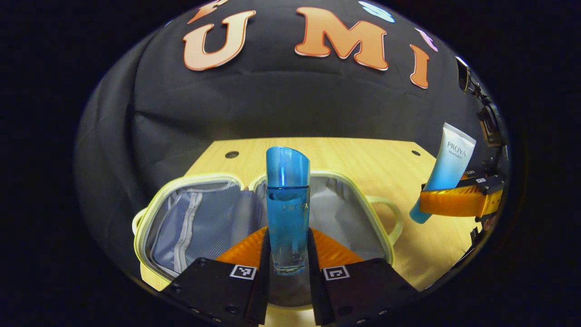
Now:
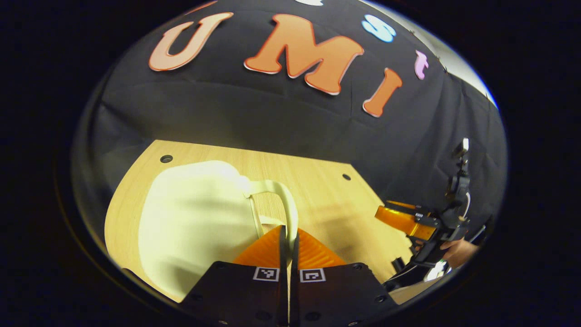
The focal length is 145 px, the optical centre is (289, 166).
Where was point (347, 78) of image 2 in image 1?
[387, 55]
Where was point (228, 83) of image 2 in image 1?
[284, 69]
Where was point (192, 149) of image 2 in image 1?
[255, 143]
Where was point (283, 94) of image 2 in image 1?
[341, 74]
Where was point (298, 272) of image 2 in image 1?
on the gripper
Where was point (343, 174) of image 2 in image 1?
[412, 151]
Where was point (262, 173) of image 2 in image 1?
[338, 157]
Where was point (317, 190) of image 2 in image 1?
[396, 170]
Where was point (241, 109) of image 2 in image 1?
[303, 93]
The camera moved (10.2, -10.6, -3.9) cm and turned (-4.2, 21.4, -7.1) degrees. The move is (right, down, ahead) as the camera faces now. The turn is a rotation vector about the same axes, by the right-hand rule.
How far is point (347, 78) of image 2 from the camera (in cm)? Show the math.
In image 1: (387, 55)
Lens distortion: too large to triangulate
Estimated depth ≈ 42.4 cm
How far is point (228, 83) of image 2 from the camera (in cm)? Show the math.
In image 1: (284, 69)
Lens distortion: too large to triangulate
Estimated depth ≈ 40.9 cm
